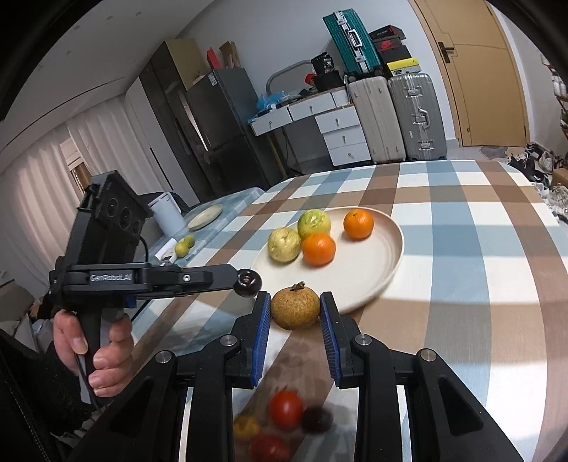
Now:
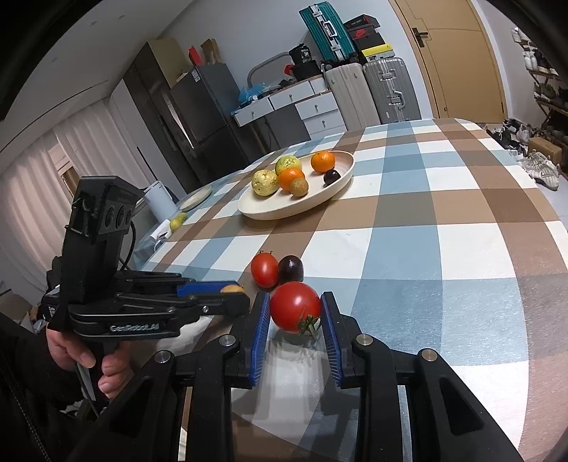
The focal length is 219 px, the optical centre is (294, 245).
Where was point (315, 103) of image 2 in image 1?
[336, 117]
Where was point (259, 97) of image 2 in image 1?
[278, 106]
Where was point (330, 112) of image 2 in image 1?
[351, 127]
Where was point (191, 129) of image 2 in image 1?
[206, 134]
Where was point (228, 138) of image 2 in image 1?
[244, 146]
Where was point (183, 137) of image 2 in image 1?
[198, 141]
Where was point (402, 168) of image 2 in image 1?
[455, 250]
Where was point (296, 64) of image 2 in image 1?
[318, 74]
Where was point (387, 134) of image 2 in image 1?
[428, 180]
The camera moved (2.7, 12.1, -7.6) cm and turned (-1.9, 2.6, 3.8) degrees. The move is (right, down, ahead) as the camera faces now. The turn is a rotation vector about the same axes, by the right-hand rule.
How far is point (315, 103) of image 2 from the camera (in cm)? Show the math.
Match in image 1: (336, 117)
Lens distortion: too large to triangulate
Depth by eye ~ 186.5 cm
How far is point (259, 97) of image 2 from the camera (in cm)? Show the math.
Match in image 1: (278, 106)
Lens distortion: too large to triangulate
Depth by eye ~ 221.3 cm
